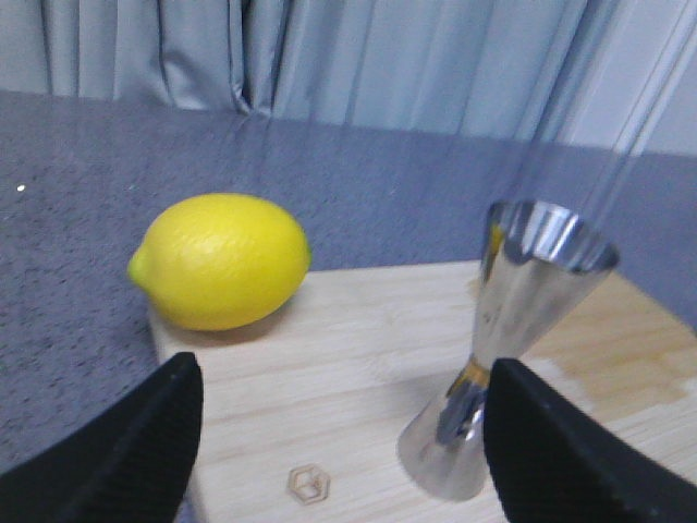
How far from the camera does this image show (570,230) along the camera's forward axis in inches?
7.80

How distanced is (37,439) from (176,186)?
0.834 ft

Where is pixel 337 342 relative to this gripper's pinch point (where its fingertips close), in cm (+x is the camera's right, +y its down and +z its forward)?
(-0.6, 2.3, 17.7)

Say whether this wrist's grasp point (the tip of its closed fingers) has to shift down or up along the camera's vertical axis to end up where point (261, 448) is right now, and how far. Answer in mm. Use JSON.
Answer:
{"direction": "down", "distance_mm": 53}

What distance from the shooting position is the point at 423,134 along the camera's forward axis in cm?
75.3

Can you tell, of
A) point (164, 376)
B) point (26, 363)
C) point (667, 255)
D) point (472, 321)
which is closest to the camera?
point (164, 376)

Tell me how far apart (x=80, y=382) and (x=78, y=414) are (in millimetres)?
19

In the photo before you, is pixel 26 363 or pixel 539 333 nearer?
pixel 539 333

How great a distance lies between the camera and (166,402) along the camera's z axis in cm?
9.1

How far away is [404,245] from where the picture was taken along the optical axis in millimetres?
451

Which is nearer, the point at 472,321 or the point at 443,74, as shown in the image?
the point at 472,321

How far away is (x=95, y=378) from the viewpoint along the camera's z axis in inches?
10.07

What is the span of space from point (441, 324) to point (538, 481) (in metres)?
0.243

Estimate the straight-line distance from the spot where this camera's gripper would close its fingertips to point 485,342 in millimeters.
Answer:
103

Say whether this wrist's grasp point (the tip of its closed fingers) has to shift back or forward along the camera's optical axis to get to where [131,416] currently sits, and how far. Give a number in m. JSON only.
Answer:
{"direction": "back", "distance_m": 0.032}

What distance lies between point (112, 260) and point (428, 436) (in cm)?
22.2

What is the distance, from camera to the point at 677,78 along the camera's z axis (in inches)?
36.12

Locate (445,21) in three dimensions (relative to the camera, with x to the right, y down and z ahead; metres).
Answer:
(0.123, -0.278, 0.688)

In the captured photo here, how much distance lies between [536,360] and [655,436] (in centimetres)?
7.0

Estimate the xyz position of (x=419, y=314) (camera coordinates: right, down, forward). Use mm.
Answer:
(44, 47, 336)

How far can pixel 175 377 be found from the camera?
98 millimetres

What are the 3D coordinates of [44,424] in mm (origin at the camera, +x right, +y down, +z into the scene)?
(-129, 78, 229)

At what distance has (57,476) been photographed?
0.226 ft

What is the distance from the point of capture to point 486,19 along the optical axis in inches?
28.20

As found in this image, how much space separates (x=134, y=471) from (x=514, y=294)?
0.458 feet

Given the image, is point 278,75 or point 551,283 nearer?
point 551,283

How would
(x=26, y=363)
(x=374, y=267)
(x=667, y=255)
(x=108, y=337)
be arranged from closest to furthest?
(x=26, y=363) → (x=108, y=337) → (x=374, y=267) → (x=667, y=255)
